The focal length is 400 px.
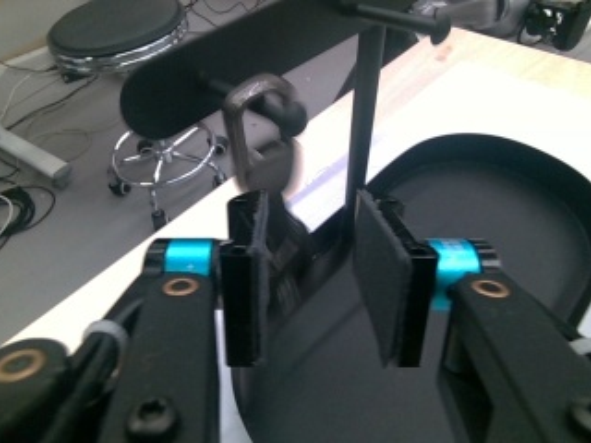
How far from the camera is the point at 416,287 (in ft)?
0.27

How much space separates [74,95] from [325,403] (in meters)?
1.84

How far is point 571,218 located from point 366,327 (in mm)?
181

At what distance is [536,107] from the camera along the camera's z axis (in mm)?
404

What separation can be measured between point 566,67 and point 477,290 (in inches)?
20.59

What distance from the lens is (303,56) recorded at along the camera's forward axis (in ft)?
0.43

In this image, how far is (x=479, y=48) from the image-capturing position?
1.661 ft

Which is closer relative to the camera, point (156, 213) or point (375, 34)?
point (375, 34)

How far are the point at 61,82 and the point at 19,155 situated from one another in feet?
1.92

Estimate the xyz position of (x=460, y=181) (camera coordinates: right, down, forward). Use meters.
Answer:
(0.137, -0.033, 0.340)

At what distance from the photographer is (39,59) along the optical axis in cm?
188.4

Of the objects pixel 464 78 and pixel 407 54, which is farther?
pixel 407 54

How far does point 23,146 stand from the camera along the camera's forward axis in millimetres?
1342

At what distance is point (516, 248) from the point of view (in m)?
0.29

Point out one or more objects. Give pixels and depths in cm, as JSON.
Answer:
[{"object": "thin post", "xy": [364, 111], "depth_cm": 21.4}]

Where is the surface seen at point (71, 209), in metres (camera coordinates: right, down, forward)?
(-0.714, -0.038, 1.238)

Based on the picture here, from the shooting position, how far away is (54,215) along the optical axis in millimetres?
1226

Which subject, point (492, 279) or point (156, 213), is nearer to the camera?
point (492, 279)
